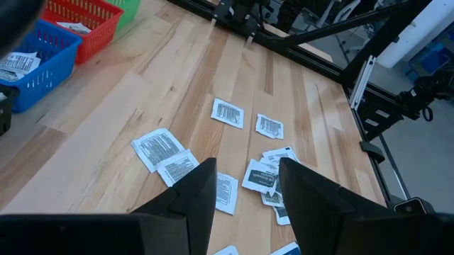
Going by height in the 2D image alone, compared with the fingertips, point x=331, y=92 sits higher.
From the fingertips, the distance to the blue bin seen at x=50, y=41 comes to 13 inches.
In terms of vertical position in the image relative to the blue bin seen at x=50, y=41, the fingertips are further down.
